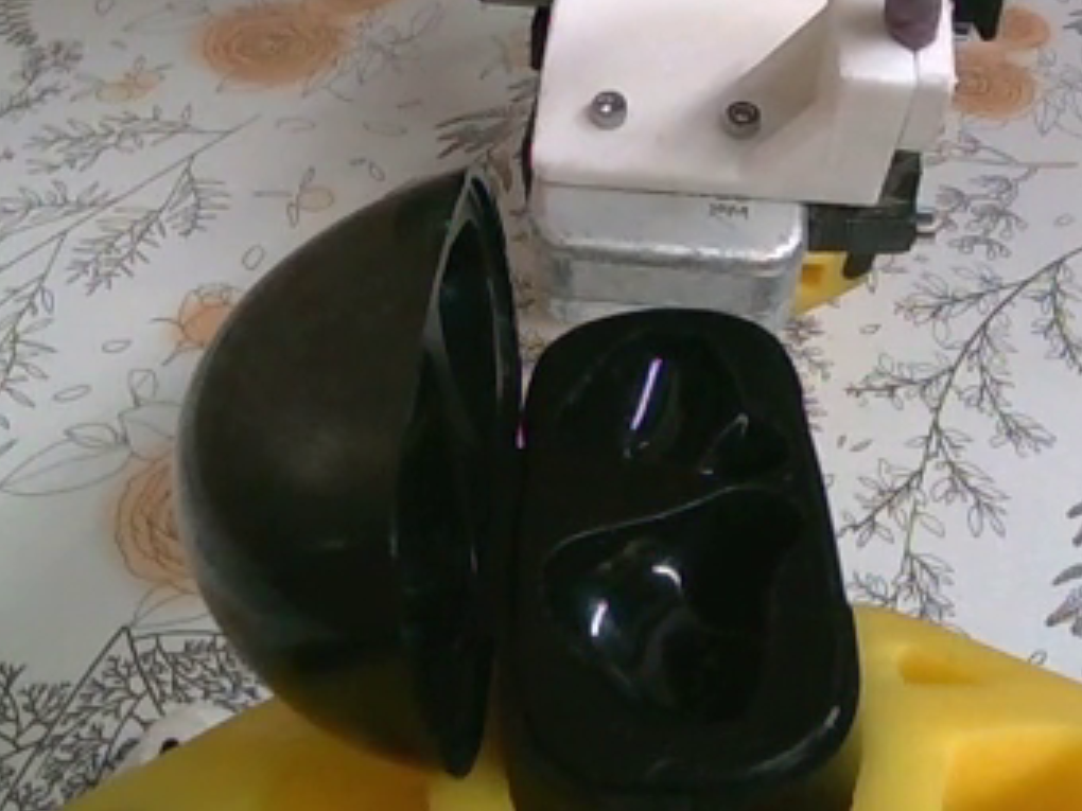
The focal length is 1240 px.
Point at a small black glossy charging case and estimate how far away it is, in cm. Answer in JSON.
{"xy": [580, 567], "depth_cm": 7.4}
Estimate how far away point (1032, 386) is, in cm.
29.7
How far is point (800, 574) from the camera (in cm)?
7.4
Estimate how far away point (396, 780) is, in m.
0.07
